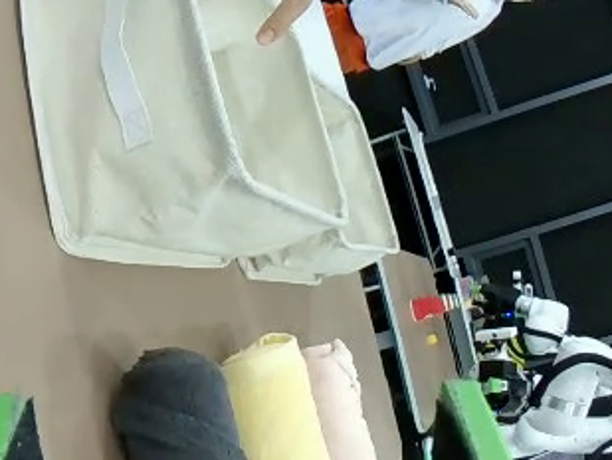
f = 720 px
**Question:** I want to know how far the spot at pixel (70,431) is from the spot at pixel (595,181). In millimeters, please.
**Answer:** 4593mm

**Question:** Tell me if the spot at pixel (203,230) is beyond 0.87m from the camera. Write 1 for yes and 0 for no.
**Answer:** 0

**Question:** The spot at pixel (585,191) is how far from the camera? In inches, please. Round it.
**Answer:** 177in

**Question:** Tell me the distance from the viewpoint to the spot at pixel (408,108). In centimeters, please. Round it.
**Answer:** 479cm

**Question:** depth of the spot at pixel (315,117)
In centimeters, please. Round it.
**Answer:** 70cm

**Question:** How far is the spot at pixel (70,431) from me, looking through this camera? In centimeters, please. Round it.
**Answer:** 40cm

